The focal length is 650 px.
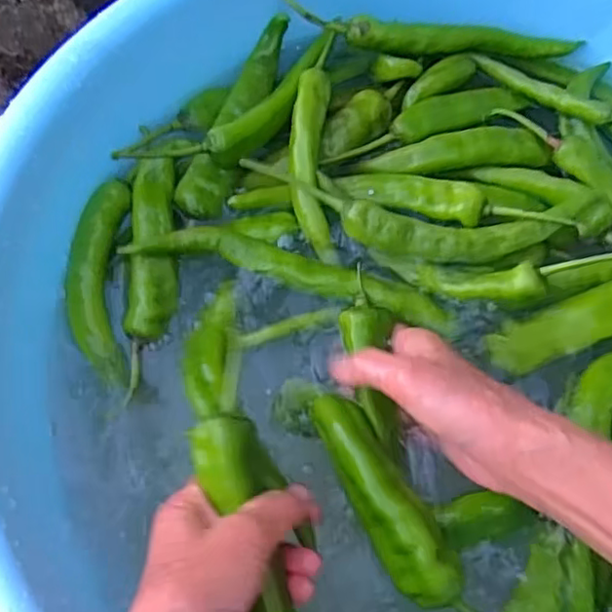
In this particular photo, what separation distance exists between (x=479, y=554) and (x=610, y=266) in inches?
7.97

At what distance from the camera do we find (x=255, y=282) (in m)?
0.421

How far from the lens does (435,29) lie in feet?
1.540

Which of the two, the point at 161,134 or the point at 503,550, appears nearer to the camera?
the point at 503,550

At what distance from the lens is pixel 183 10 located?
0.453 metres

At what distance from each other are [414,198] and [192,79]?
18.6cm

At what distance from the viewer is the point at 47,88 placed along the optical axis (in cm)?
40.4

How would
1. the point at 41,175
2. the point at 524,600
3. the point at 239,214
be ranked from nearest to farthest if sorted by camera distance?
the point at 524,600 < the point at 41,175 < the point at 239,214

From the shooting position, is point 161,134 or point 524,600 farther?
point 161,134

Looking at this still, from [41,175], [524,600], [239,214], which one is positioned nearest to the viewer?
[524,600]

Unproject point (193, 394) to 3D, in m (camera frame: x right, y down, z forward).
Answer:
(-0.067, 0.053, 0.391)

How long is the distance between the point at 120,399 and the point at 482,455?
22.0 centimetres

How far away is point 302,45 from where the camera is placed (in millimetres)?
509

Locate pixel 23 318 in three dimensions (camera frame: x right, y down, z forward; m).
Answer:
(-0.169, 0.007, 0.391)

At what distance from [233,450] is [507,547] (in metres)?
0.170

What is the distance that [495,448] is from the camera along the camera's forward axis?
0.321 m

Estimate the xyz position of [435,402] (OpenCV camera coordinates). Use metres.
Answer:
(0.065, 0.049, 0.332)

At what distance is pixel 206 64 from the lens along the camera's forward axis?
0.480m

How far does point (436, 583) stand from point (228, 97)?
35.1 cm

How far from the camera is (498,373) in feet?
1.320

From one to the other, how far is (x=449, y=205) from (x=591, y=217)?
9.3cm

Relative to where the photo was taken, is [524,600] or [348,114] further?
[348,114]

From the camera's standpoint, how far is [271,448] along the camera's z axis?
0.401m
